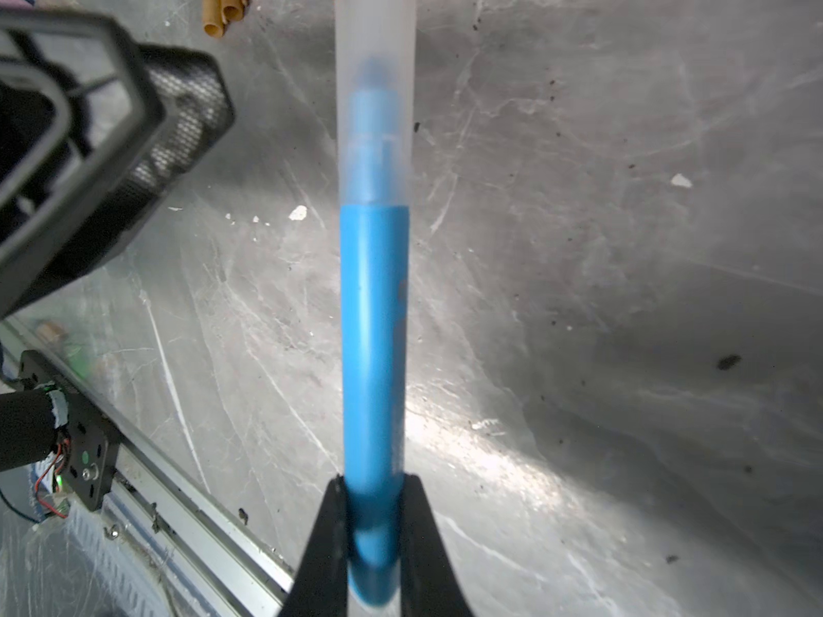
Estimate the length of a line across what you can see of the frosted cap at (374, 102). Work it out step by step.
Actual span ~ 1.4 cm
Edge pixels: (338, 102), (412, 102)
Span in the image = 412 - 338 = 74 px
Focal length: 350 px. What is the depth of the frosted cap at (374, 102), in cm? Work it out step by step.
Depth = focal length * actual span / span in the image = 350 * 1.4 / 74 = 6.6 cm
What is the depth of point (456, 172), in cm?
16.3
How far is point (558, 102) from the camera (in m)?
0.144
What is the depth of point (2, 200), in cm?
6.2
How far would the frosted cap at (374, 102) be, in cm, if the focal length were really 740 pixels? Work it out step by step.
Depth = focal length * actual span / span in the image = 740 * 1.4 / 74 = 14.0 cm
